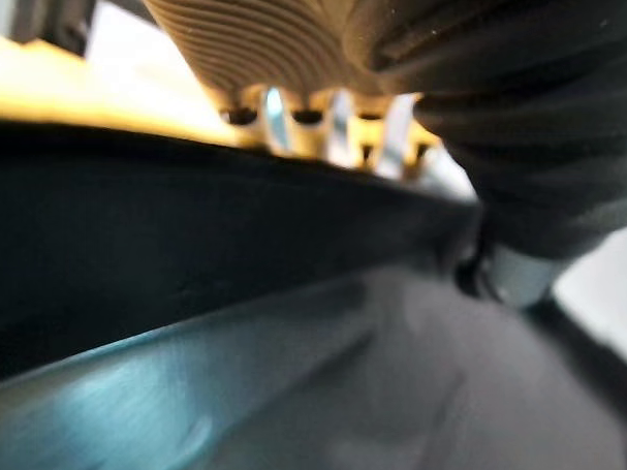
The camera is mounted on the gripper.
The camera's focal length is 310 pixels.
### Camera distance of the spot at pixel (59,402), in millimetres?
Somewhere near 69 millimetres.

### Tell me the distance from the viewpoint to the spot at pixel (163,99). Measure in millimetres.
Maybe 78 millimetres.

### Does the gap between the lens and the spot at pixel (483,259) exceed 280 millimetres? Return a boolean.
false

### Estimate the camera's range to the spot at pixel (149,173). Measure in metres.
It's 0.057 metres away.

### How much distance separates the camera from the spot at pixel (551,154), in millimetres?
It's roughly 69 millimetres from the lens.

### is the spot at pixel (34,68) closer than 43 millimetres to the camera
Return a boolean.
false

